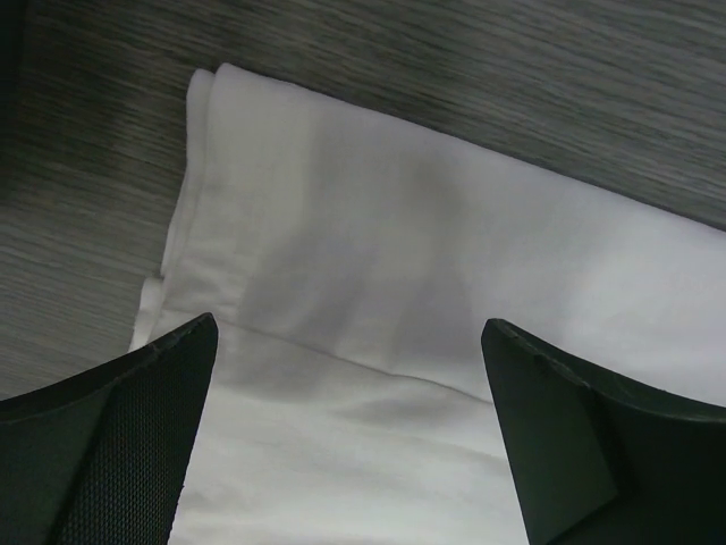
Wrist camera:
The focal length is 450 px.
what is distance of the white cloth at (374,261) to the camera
170 mm
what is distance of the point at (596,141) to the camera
155 mm
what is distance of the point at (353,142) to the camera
159 mm
